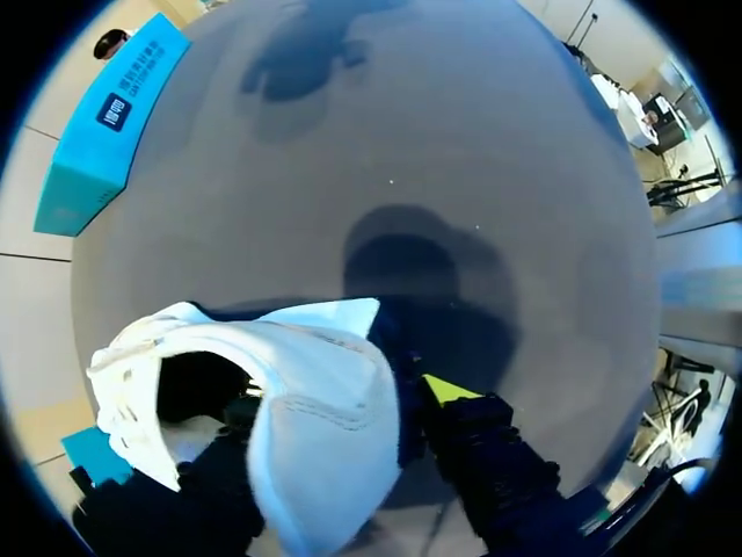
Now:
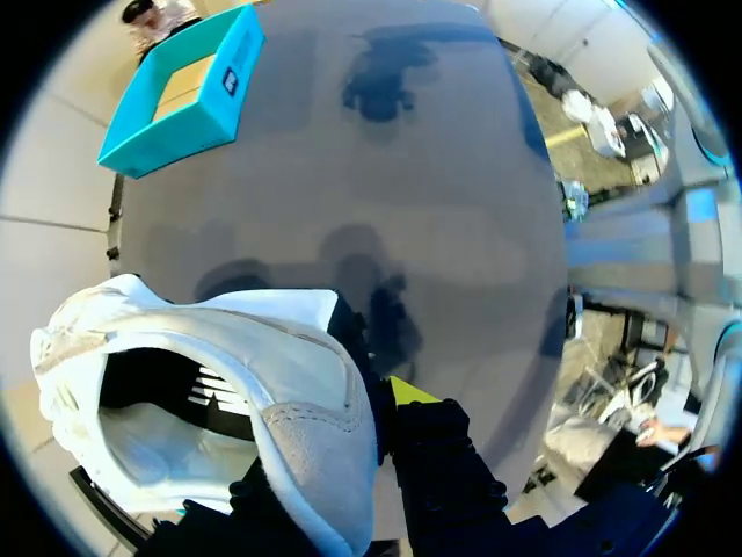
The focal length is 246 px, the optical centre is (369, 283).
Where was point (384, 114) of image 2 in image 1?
[307, 83]
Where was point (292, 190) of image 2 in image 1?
[160, 263]
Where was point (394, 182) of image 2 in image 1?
[311, 225]
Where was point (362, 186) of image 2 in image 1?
[246, 244]
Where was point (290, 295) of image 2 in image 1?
moved
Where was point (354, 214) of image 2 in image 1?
[234, 308]
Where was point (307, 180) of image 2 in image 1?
[175, 243]
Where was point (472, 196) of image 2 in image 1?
[514, 236]
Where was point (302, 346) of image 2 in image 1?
moved
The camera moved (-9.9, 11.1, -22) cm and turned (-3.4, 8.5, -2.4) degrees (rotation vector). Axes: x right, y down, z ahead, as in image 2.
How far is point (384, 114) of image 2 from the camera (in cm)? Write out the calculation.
Same point in image 1: (307, 83)
Lens distortion: too large to triangulate
Estimated depth ≈ 35.9 cm
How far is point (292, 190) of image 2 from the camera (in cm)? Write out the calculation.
Same point in image 1: (160, 263)
Lens distortion: too large to triangulate
Estimated depth ≈ 35.7 cm
